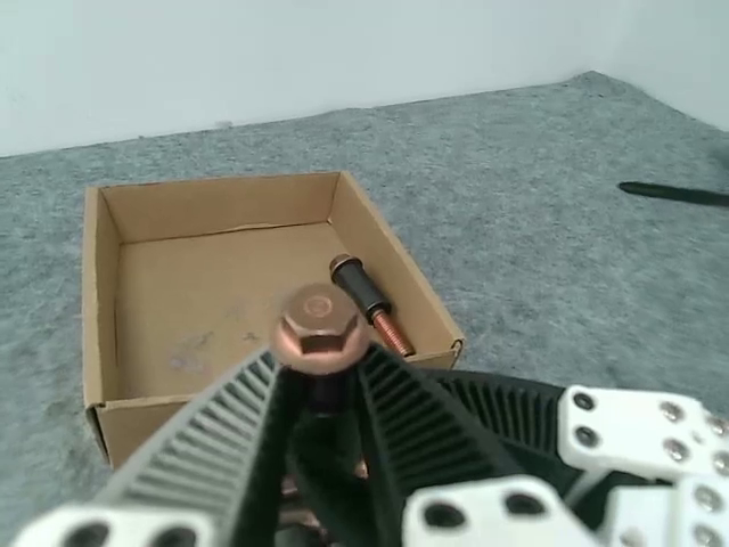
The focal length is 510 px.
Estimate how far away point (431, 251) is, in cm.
38.7
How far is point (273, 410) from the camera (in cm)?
9.9
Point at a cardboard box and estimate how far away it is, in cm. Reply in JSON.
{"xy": [194, 262], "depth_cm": 33.1}
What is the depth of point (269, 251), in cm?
34.7
